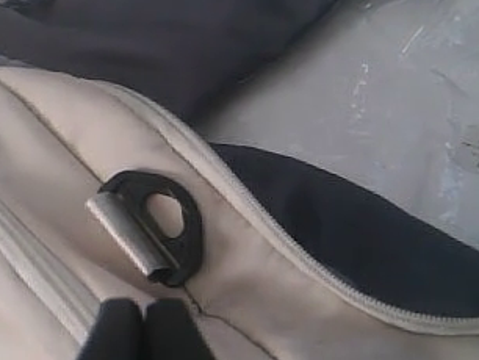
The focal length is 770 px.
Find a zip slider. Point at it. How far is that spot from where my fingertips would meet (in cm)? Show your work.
Where the fingertips would meet: at (143, 355), depth: about 12.0 cm
Zip slider: at (168, 262), depth: about 26.4 cm
Forward = object depth - fingertip depth = 26.4 - 12.0 = 14.4 cm
Right of the fingertips: about 1.1 cm
Down from the fingertips: about 0.7 cm
Total distance = sqrt(forward^2 + right^2 + down^2) = sqrt(14.4^2 + 1.1^2 + 0.7^2) = 14.5 cm
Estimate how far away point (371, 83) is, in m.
0.406
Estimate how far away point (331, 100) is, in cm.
40.4
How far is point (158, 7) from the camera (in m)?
0.455
